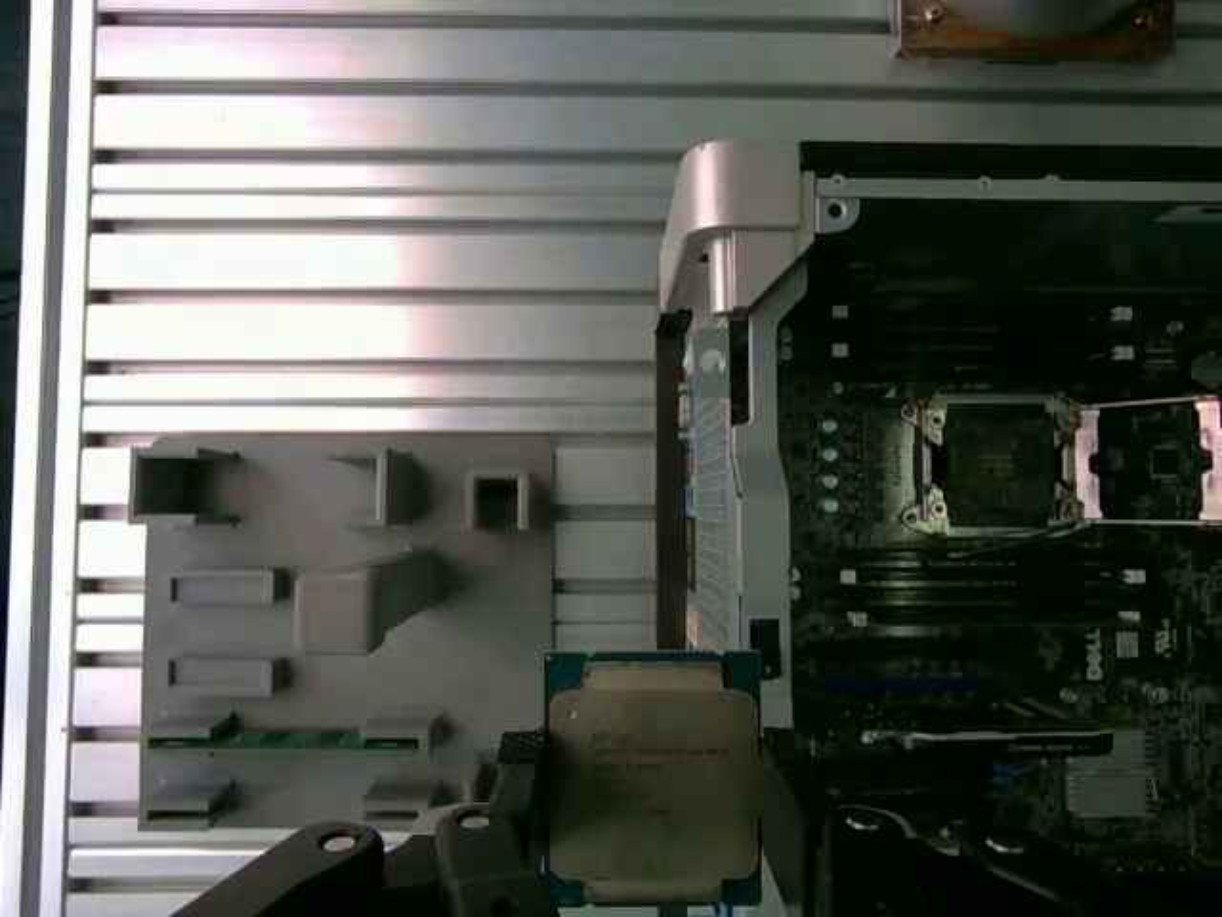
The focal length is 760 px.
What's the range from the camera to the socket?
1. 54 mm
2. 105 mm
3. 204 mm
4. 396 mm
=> 4. 396 mm
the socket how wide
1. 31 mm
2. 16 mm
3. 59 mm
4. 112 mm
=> 3. 59 mm
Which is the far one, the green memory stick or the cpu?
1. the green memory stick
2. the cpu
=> 1. the green memory stick
